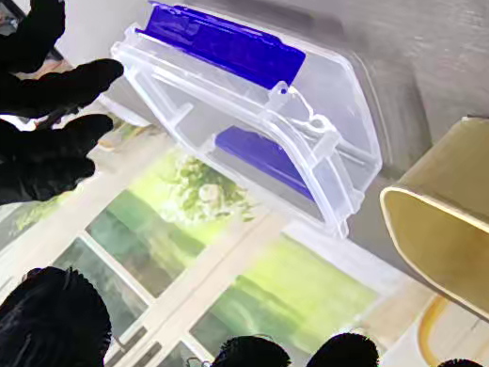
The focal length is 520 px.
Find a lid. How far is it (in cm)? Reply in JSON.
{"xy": [250, 93], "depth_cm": 29.5}
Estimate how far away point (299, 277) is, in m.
0.603
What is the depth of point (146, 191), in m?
0.820
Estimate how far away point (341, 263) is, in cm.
59.0
